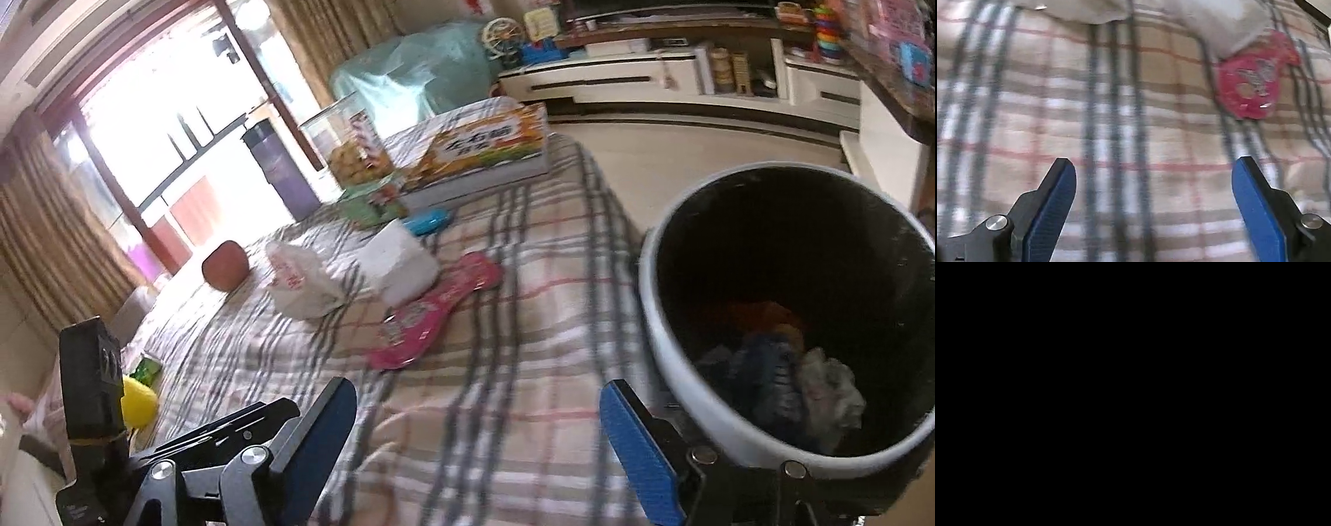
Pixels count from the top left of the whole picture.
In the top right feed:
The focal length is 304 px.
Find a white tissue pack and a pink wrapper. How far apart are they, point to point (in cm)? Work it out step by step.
White tissue pack: pixel (1210, 4), depth: about 20.1 cm
Pink wrapper: pixel (1250, 80), depth: about 19.1 cm
Offset in the image plane: about 5.8 cm
Depth offset = 20.1 - 19.1 = 1.0 cm
Total distance = sqrt(offset in the image plane^2 + depth offset^2) = sqrt(5.8^2 + 1.0^2) = 5.9 cm
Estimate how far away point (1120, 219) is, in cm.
12.6
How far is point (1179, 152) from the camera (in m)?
0.157
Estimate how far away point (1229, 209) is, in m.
0.144
